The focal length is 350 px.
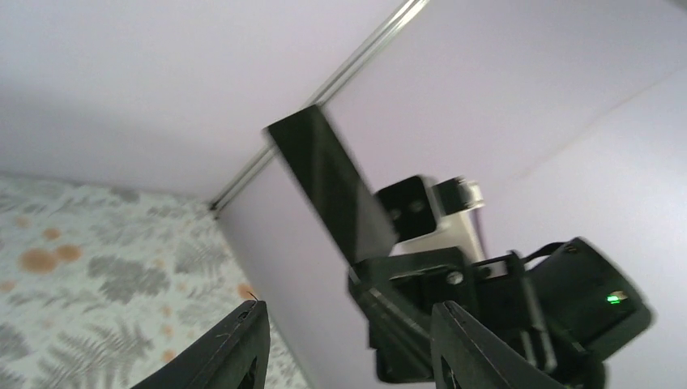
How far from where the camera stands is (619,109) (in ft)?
1.943

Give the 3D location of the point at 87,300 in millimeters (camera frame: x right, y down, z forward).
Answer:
(-361, 150, 486)

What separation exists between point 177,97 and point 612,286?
0.638m

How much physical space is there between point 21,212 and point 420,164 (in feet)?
2.194

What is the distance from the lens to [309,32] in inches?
26.07

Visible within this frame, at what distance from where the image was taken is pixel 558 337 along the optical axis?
0.226 meters

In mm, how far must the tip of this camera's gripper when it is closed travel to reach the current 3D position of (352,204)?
72

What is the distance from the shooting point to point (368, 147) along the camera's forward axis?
780 millimetres

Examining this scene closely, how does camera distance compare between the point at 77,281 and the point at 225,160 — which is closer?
the point at 77,281

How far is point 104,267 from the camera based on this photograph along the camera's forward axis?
53.9 cm

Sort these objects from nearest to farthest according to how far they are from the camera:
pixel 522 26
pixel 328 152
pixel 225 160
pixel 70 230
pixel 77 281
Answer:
pixel 328 152 < pixel 77 281 < pixel 70 230 < pixel 522 26 < pixel 225 160

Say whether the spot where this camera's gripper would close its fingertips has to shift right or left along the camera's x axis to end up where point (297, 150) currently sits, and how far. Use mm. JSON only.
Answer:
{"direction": "left", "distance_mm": 21}

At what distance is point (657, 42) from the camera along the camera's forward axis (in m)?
0.577

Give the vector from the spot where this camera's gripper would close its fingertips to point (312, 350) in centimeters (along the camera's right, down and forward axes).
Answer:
(-7.6, 32.0, 69.4)

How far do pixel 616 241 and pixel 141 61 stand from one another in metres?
0.808

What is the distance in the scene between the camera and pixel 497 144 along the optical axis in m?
0.671

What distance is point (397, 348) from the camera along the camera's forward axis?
16.8 centimetres

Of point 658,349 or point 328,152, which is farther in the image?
point 658,349

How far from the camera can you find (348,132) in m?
0.803

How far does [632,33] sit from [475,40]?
25.5 cm

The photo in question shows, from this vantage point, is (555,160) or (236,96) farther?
(236,96)

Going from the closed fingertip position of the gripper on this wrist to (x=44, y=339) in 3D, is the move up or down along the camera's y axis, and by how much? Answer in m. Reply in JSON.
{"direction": "down", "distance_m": 0.141}

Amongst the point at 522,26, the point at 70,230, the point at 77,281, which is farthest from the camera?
the point at 522,26

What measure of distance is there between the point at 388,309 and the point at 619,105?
661mm

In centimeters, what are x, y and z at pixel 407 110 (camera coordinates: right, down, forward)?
(13.3, -17.7, 75.1)

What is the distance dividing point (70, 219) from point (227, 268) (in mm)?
299

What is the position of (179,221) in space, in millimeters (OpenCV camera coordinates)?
(-354, 60, 746)
